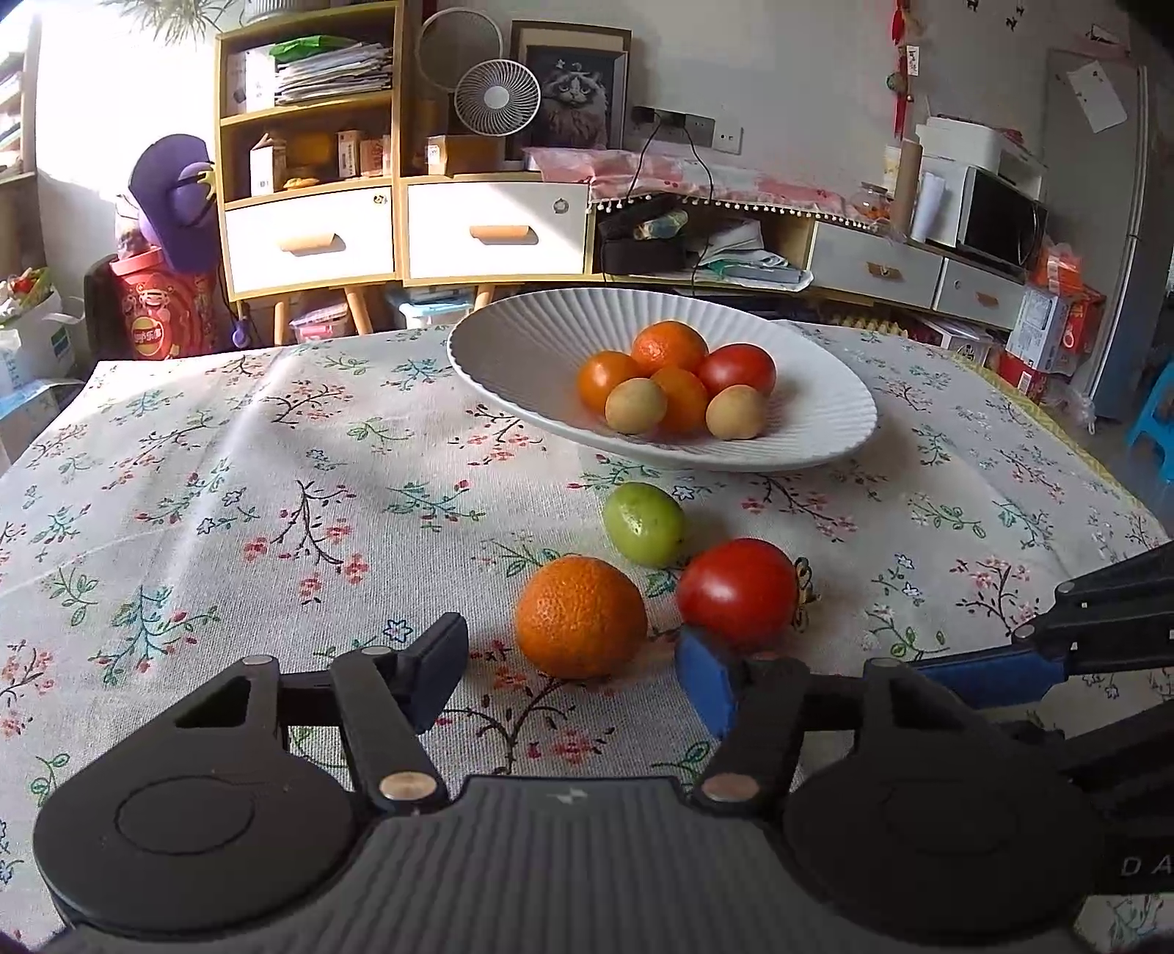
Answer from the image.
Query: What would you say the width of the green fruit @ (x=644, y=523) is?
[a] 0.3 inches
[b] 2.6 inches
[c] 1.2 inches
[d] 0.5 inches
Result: c
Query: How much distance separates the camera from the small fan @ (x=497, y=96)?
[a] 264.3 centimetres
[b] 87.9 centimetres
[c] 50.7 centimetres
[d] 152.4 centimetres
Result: b
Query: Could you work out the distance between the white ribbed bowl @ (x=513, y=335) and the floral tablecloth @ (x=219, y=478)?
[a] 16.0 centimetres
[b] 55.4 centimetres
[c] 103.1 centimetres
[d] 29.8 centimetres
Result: a
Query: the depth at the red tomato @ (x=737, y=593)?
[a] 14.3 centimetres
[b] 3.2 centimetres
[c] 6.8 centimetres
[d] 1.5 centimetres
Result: a
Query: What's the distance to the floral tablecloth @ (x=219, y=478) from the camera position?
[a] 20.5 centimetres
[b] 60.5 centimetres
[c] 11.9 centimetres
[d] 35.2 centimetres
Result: a
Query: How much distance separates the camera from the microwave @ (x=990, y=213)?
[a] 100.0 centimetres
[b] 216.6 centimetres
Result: a
